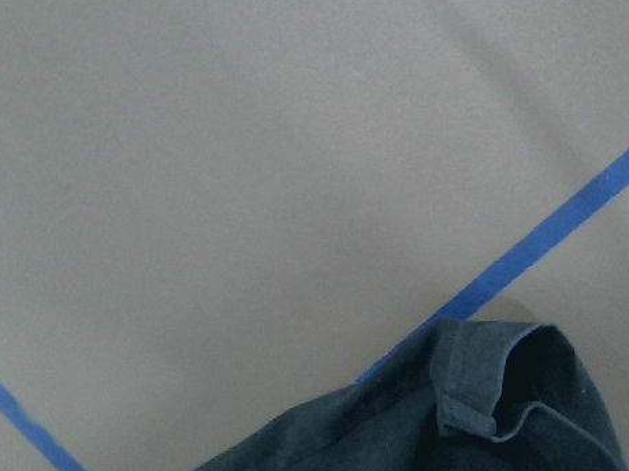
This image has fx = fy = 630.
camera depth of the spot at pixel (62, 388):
0.26 m
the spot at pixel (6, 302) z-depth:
0.26 m
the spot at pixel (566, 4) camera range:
0.21 m
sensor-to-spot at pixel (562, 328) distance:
0.23 m
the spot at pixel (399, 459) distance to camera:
0.23 m
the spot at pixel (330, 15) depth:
0.23 m
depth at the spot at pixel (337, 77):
0.23 m
